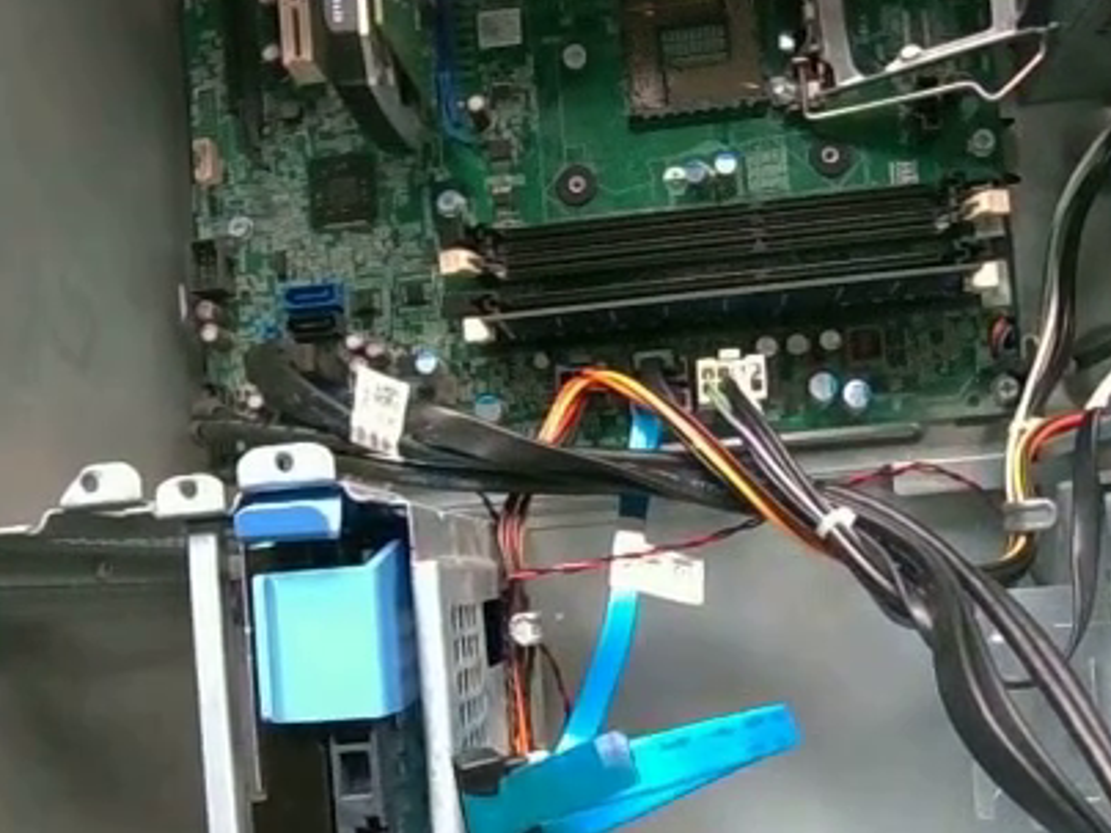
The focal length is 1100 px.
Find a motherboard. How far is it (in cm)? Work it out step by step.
Pixel: (559, 171)
Endpoints: (193, 158), (1005, 158)
Apparent span = 1005 - 193 = 812 px
True span ≈ 24.5 cm
Depth = focal length × true span / apparent span = 1100 × 24.5 / 812 = 33.2 cm
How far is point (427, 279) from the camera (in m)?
0.335
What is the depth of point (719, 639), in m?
0.341
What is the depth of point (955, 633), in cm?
23.1
